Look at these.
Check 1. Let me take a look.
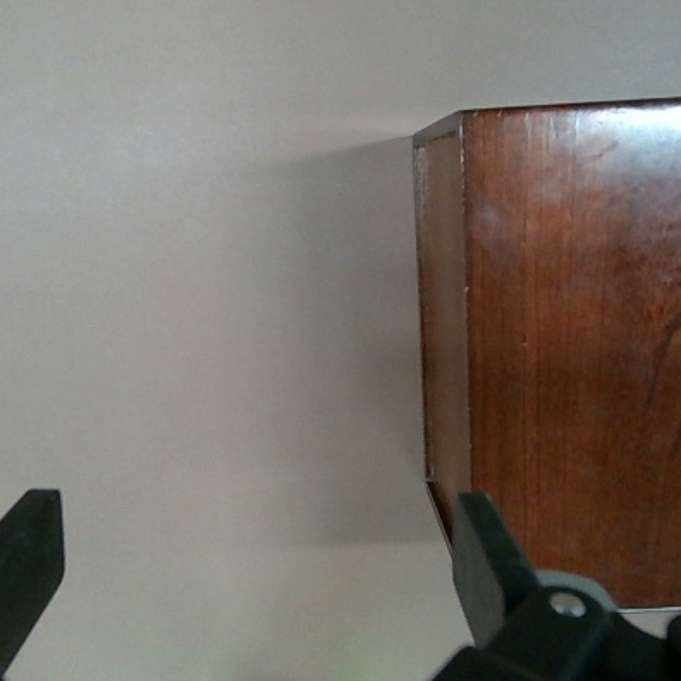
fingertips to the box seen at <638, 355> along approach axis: 264 millimeters
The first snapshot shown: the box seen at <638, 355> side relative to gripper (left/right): Right
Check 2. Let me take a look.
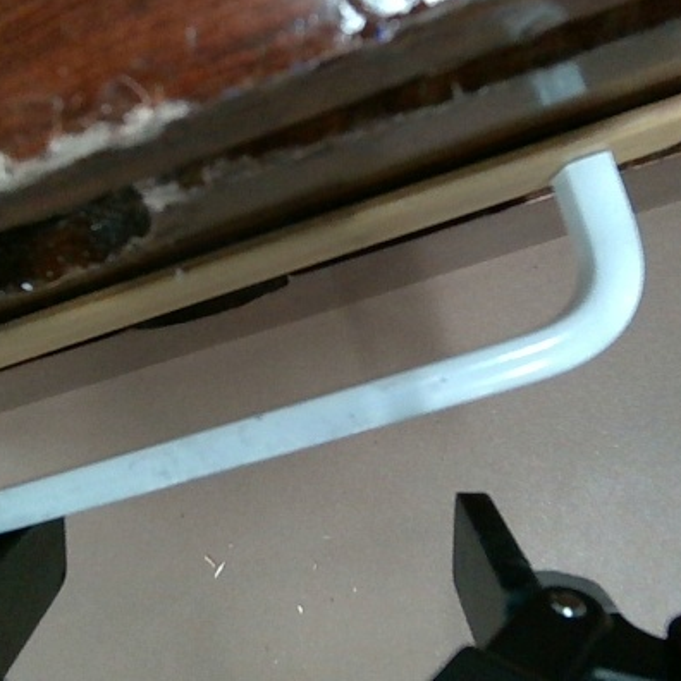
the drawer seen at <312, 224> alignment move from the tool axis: Right: 12 millimeters and up: 75 millimeters
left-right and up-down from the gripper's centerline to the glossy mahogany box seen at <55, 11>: Left: 11 millimeters and up: 95 millimeters
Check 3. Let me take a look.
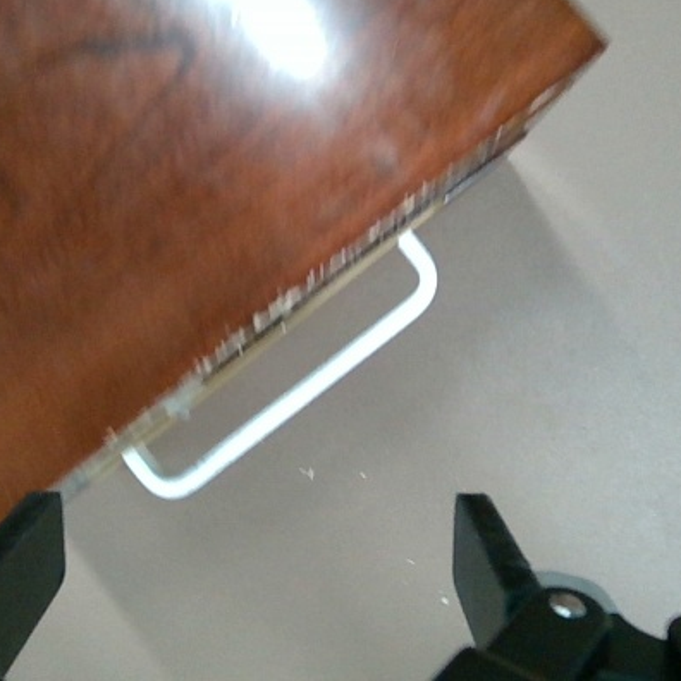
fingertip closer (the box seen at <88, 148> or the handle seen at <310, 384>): The handle
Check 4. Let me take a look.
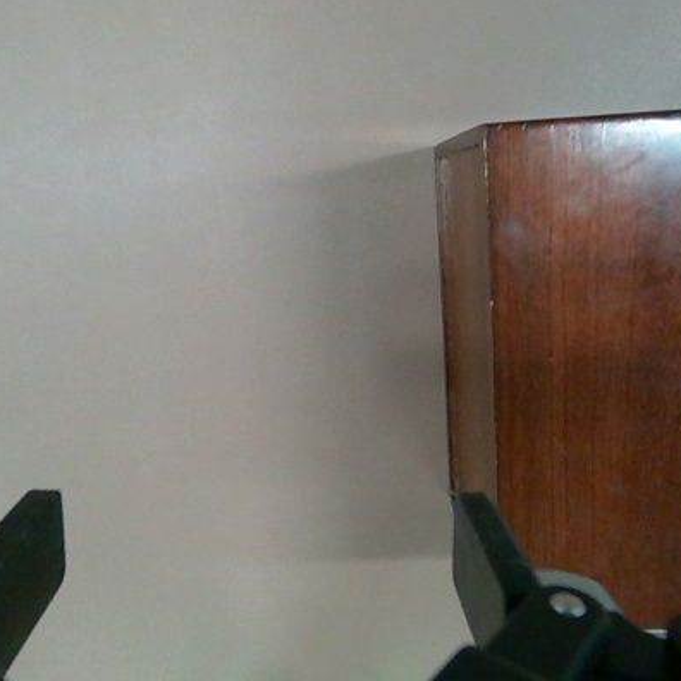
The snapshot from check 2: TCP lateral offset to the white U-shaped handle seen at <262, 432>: Right: 4 millimeters
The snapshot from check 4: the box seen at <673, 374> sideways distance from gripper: Right: 247 millimeters
